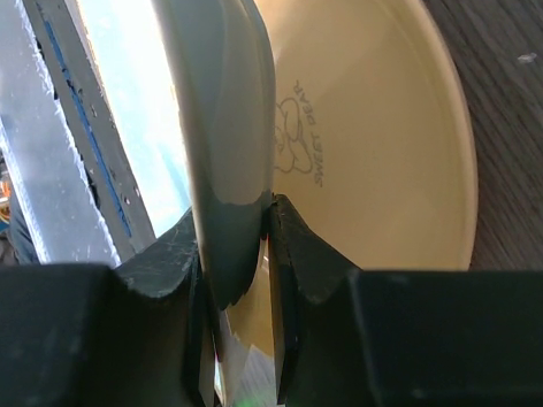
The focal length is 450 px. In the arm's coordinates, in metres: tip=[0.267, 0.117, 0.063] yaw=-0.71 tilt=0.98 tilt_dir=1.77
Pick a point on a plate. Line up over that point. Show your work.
Plate: pixel (368, 105)
Spot straight below the gripper: (347, 167)
Error right in the picture ≈ 0.009 m
Error up in the picture ≈ 0.028 m
Picture right, in the arm's axes = (cos(yaw), sin(yaw)) = (cos(-0.71), sin(-0.71)) = (0.758, -0.652)
Picture up, in the arm's axes = (-sin(yaw), cos(yaw)) = (0.652, 0.758)
Move = error right × picture right + error up × picture up = 0.009 × (0.758, -0.652) + 0.028 × (0.652, 0.758) = (0.025, 0.015) m
Target = tip + move = (0.267, 0.117) + (0.025, 0.015) = (0.292, 0.132) m
Length of the move = √(0.025² + 0.015²) = 0.029 m
Lined up to begin with (within 0.02 m)? 0.029 ≥ 0.02, so no
